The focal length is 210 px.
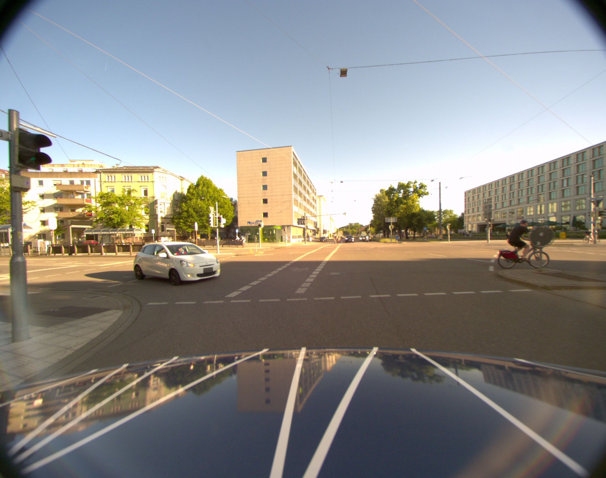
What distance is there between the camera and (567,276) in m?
6.65

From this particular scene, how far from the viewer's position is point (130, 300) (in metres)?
6.19

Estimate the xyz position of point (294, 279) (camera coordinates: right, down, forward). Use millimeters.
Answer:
(-361, 1494, 8306)

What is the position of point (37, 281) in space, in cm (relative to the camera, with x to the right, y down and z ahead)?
(-1154, 174, 920)

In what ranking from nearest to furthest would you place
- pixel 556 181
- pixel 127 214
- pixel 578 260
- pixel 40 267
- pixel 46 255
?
1. pixel 578 260
2. pixel 40 267
3. pixel 46 255
4. pixel 127 214
5. pixel 556 181

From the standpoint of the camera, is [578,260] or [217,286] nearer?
[217,286]

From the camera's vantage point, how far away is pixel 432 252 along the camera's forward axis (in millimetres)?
16289

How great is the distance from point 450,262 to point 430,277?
4.59 meters

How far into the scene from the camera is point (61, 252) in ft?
62.9

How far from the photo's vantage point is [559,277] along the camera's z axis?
657 centimetres

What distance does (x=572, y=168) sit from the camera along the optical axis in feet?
192

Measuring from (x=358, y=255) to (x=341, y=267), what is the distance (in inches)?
197

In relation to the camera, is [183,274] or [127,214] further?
[127,214]

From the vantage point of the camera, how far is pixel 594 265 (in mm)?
9453

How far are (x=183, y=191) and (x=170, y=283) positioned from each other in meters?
53.2

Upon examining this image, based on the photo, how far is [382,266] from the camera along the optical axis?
10.6 m

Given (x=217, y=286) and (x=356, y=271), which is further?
(x=356, y=271)

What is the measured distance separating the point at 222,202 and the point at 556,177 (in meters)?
95.4

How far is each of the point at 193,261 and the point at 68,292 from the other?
423cm

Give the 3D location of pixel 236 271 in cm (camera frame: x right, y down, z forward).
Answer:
(-334, 147, 1044)

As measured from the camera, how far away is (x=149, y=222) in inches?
1792

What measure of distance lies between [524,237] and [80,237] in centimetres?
6772

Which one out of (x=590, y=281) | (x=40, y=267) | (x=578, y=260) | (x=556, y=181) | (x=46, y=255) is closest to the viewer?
(x=590, y=281)
